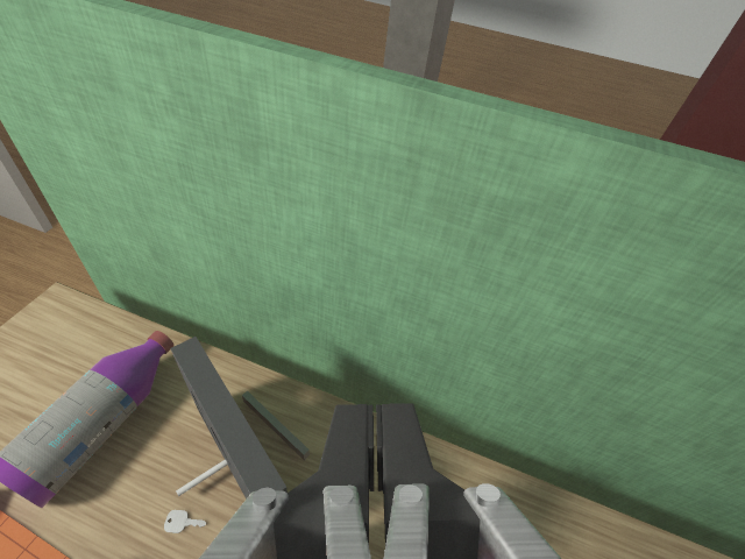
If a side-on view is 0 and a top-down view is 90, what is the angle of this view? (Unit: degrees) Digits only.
47

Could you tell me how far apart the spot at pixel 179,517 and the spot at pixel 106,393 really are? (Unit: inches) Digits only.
6

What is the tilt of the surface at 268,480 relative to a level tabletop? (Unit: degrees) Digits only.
0

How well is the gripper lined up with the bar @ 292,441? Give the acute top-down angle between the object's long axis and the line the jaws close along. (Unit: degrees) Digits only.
41

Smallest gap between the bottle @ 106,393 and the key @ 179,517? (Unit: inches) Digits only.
4

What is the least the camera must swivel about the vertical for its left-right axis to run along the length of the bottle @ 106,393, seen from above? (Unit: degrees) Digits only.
65

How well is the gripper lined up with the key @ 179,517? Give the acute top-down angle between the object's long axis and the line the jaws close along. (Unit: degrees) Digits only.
4

